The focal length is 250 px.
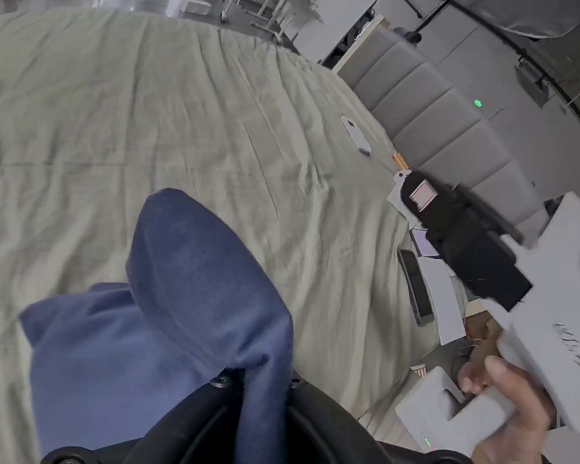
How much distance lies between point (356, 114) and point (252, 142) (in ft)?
1.95

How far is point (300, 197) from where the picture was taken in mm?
410

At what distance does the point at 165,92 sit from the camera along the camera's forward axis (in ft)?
1.19

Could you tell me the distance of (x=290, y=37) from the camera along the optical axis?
113.38 inches

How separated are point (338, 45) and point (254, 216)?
274.2 centimetres

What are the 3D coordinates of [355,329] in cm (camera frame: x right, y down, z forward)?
(9.5, 13.5, 33.8)

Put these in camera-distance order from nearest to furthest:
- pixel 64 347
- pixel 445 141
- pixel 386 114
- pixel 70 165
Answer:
1. pixel 64 347
2. pixel 70 165
3. pixel 445 141
4. pixel 386 114

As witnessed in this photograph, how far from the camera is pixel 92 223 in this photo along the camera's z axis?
0.663ft

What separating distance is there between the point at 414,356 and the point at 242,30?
346.0cm

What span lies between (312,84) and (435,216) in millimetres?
767

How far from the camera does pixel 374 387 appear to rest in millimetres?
308

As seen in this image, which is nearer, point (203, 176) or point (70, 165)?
point (70, 165)

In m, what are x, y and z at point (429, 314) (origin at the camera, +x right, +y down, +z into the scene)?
(0.302, 0.168, 0.476)

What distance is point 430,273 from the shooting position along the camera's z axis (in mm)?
560

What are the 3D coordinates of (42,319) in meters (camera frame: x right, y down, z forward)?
(-0.195, 0.066, 0.127)

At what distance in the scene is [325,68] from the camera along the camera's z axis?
1034 mm

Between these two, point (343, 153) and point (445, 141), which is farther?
point (445, 141)

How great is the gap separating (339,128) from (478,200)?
58.0 cm

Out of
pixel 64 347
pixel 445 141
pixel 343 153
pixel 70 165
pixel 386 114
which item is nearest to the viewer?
pixel 64 347

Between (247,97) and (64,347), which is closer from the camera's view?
(64,347)

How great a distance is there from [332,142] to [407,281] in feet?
1.17

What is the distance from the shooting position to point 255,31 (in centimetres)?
264.3

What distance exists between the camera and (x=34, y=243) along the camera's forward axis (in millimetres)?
155
